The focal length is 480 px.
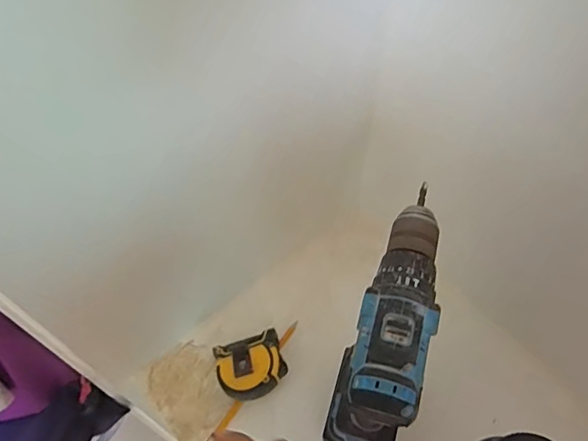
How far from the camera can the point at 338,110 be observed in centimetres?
54.6

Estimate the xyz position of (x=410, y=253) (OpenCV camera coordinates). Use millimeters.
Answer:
(91, 26, 371)

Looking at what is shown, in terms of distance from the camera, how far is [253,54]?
1.459 feet

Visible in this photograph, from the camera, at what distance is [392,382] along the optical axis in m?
0.320

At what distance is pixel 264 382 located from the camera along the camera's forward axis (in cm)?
54.5

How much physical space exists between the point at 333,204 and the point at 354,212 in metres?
0.043

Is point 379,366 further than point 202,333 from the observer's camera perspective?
No

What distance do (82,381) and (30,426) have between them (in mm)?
87

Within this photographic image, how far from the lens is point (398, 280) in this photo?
1.177 feet

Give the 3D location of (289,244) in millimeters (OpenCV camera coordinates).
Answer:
(-5, 32, 642)

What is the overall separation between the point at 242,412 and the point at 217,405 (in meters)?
0.032

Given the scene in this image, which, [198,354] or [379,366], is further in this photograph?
[198,354]

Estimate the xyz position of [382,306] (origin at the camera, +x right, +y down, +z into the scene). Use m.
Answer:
(0.065, 0.063, 0.348)

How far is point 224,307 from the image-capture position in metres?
0.628

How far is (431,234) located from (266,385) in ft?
0.896

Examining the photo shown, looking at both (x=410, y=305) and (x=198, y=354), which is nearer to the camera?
(x=410, y=305)

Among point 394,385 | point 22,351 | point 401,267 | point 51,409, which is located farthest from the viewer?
point 51,409

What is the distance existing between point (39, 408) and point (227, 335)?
0.710 ft

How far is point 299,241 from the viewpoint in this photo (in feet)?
2.121

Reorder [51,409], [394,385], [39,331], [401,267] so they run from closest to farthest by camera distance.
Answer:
1. [394,385]
2. [401,267]
3. [39,331]
4. [51,409]

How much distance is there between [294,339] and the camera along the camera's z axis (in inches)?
23.77

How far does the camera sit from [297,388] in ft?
1.855

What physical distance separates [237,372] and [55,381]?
19.4 centimetres
